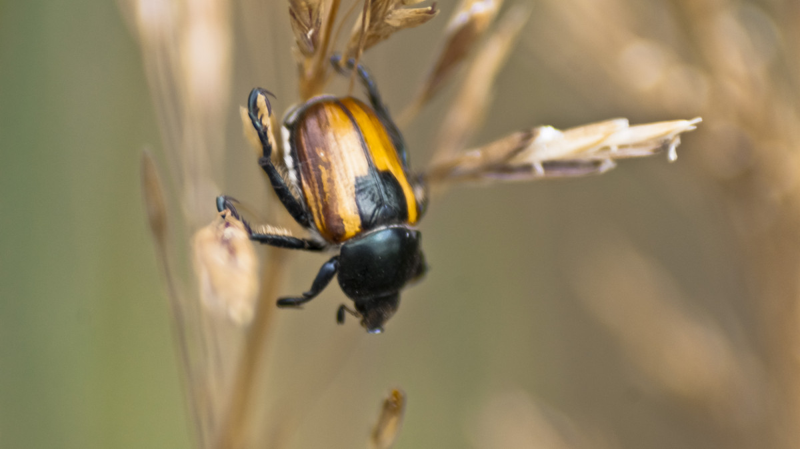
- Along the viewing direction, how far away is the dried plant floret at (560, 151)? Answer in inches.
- About 1.3 inches
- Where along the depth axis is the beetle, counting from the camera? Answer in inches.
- About 1.6 inches
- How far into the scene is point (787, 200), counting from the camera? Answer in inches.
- About 1.6 inches
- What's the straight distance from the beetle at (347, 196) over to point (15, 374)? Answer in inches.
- About 0.8 inches
